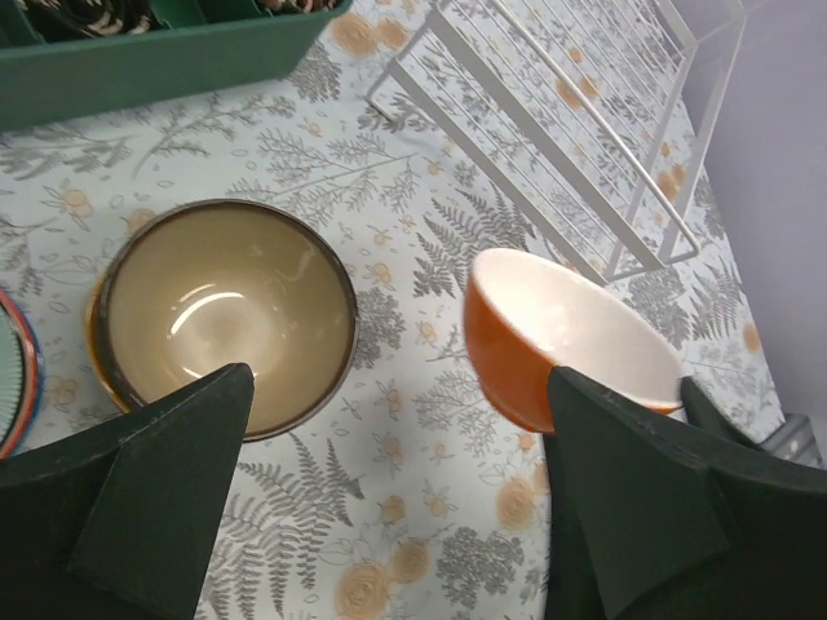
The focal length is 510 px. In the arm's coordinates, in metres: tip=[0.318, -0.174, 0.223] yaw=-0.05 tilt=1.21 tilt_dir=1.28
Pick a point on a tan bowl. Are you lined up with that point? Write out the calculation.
Tan bowl: pixel (222, 283)
Going straight down, the gripper lands at: (277, 402)
Error right in the image ≈ -0.024 m
Error up in the image ≈ 0.062 m
Image right, in the arm's axes = (cos(yaw), sin(yaw)) = (cos(-0.05), sin(-0.05)) = (0.999, -0.050)
Image up, in the arm's axes = (-sin(yaw), cos(yaw)) = (0.050, 0.999)
Move = error right × image right + error up × image up = -0.024 × (0.999, -0.050) + 0.062 × (0.050, 0.999) = (-0.021, 0.063) m
Goal = tip + move = (0.318, -0.174) + (-0.021, 0.063) = (0.297, -0.111) m
Length of the move = √((-0.021)² + 0.063²) = 0.066 m
Lined up (within 0.02 m)? 0.066 ≥ 0.02, so no
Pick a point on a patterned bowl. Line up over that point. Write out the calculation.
Patterned bowl: pixel (21, 362)
Going straight down, the gripper lands at: (277, 402)
Error right in the image ≈ -0.102 m
Error up in the image ≈ 0.010 m
Image right, in the arm's axes = (cos(yaw), sin(yaw)) = (cos(-0.05), sin(-0.05)) = (0.999, -0.050)
Image up, in the arm's axes = (-sin(yaw), cos(yaw)) = (0.050, 0.999)
Move = error right × image right + error up × image up = -0.102 × (0.999, -0.050) + 0.010 × (0.050, 0.999) = (-0.101, 0.015) m
Goal = tip + move = (0.318, -0.174) + (-0.101, 0.015) = (0.217, -0.159) m
Length of the move = √((-0.101)² + 0.015²) = 0.102 m
Lined up to begin with (within 0.02 m)? 0.102 ≥ 0.02, so no
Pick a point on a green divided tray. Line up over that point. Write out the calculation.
Green divided tray: pixel (213, 44)
Going straight down, the gripper lands at: (277, 402)
Error right in the image ≈ -0.046 m
Error up in the image ≈ 0.194 m
Image right, in the arm's axes = (cos(yaw), sin(yaw)) = (cos(-0.05), sin(-0.05)) = (0.999, -0.050)
Image up, in the arm's axes = (-sin(yaw), cos(yaw)) = (0.050, 0.999)
Move = error right × image right + error up × image up = -0.046 × (0.999, -0.050) + 0.194 × (0.050, 0.999) = (-0.036, 0.196) m
Goal = tip + move = (0.318, -0.174) + (-0.036, 0.196) = (0.282, 0.022) m
Length of the move = √((-0.036)² + 0.196²) = 0.199 m
Lined up to begin with (within 0.02 m)? 0.199 ≥ 0.02, so no
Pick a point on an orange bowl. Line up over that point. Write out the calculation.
Orange bowl: pixel (535, 317)
Going straight down, the gripper lands at: (277, 402)
Error right in the image ≈ 0.118 m
Error up in the image ≈ 0.046 m
Image right, in the arm's axes = (cos(yaw), sin(yaw)) = (cos(-0.05), sin(-0.05)) = (0.999, -0.050)
Image up, in the arm's axes = (-sin(yaw), cos(yaw)) = (0.050, 0.999)
Move = error right × image right + error up × image up = 0.118 × (0.999, -0.050) + 0.046 × (0.050, 0.999) = (0.120, 0.040) m
Goal = tip + move = (0.318, -0.174) + (0.120, 0.040) = (0.438, -0.134) m
Length of the move = √(0.120² + 0.040²) = 0.126 m
Lined up to begin with (within 0.02 m)? 0.126 ≥ 0.02, so no
